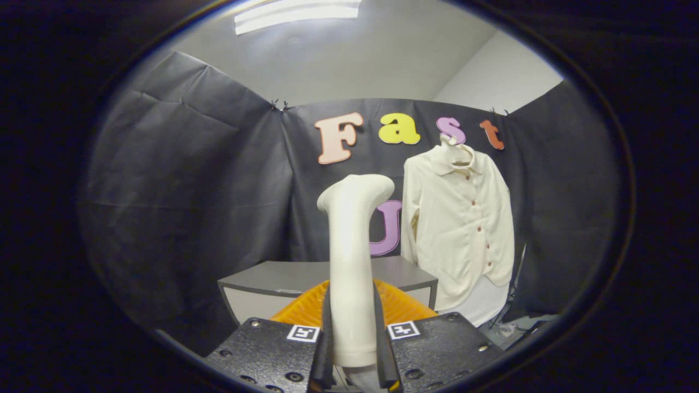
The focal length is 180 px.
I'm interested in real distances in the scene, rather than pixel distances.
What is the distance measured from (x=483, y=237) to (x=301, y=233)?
0.747 m

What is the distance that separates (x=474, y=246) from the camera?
0.465 meters

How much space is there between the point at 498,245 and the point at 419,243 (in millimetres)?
326

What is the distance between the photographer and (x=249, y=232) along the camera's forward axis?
1.930 feet

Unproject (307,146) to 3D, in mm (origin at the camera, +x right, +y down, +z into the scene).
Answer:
(-256, -361, 904)

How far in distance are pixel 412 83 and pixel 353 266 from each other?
9.164ft

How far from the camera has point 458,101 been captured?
1669 millimetres

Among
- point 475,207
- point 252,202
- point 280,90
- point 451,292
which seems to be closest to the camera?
point 451,292

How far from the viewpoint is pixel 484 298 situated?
402 millimetres

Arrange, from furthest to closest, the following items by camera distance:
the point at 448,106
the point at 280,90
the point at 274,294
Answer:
the point at 280,90
the point at 448,106
the point at 274,294

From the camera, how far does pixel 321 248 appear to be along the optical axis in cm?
83.0

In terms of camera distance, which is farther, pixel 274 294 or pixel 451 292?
pixel 451 292

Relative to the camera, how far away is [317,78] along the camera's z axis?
162.4cm

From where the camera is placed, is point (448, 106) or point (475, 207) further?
point (448, 106)

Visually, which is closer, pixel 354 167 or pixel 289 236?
pixel 289 236

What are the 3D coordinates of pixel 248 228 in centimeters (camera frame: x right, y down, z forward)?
(-40.0, 10.6, 58.7)

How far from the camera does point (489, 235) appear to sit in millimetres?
478

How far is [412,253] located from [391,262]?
2.89 inches

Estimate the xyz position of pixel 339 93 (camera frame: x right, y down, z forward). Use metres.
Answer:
(-0.200, -1.697, 1.963)

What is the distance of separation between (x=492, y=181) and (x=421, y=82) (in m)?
2.341

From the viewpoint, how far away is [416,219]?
19.77 inches

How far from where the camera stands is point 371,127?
92.2 cm

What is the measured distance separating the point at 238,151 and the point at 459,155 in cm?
87.3
